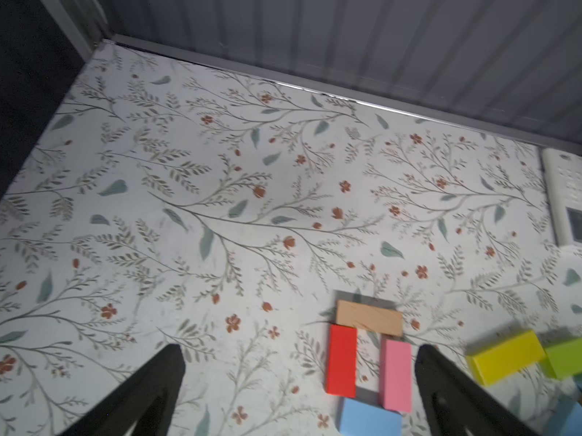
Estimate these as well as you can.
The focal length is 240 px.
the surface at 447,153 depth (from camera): 37 centimeters
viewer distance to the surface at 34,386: 24 centimeters
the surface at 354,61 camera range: 38 centimeters
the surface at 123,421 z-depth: 7 centimeters
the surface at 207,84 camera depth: 37 centimeters
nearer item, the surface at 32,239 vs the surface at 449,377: The surface at 449,377
